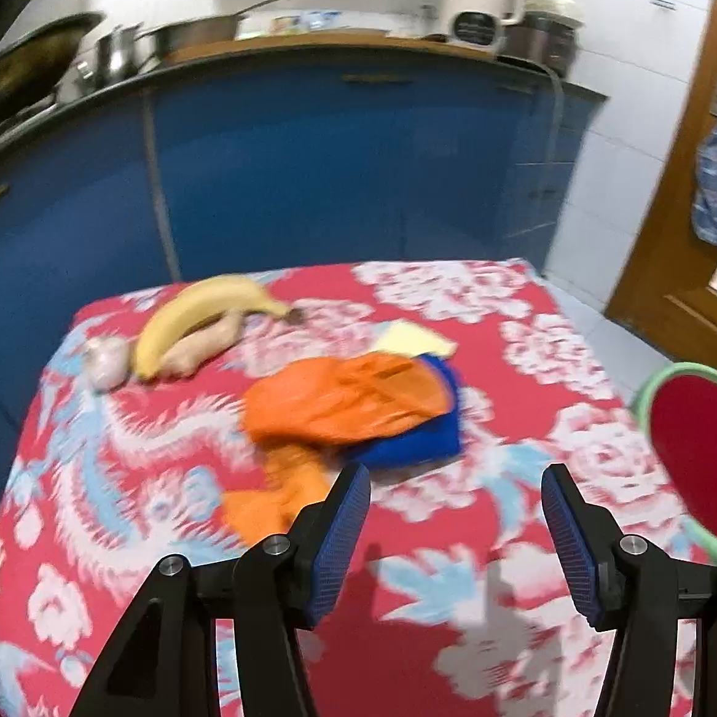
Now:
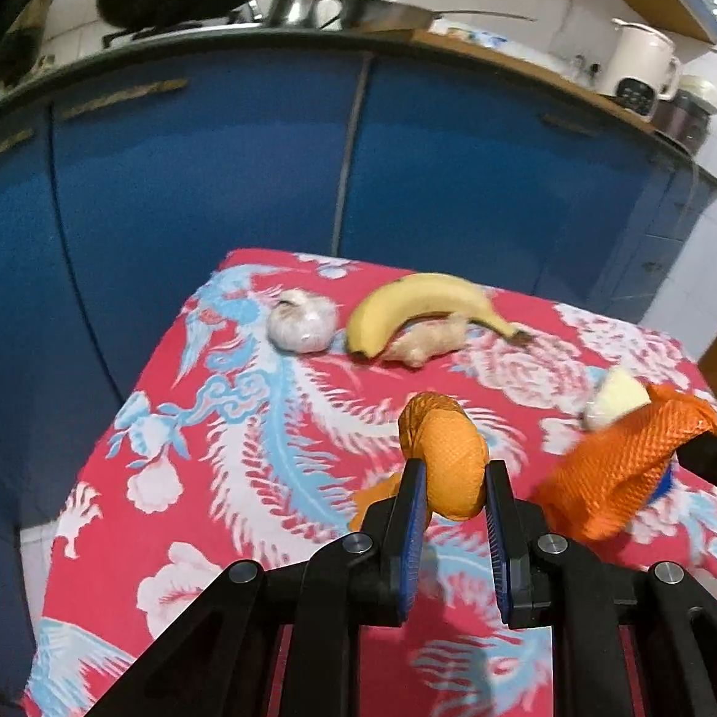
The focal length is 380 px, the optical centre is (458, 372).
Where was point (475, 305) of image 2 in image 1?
[246, 296]
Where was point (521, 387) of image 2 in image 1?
hidden
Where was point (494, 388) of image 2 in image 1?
[259, 376]
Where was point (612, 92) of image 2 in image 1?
[447, 30]
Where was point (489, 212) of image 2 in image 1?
[318, 190]
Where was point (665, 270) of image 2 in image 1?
[560, 195]
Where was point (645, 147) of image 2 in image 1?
[485, 76]
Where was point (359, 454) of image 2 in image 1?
[140, 467]
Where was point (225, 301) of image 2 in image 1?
[66, 361]
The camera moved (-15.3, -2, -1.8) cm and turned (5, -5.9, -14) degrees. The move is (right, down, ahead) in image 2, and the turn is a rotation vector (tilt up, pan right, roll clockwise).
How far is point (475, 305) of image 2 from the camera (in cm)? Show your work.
Same point in image 1: (246, 296)
Lens distortion: too large to triangulate
Estimated depth: about 33.9 cm
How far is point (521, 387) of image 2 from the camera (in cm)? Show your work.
Same point in image 1: hidden, so can't triangulate
Estimated depth: about 30.7 cm
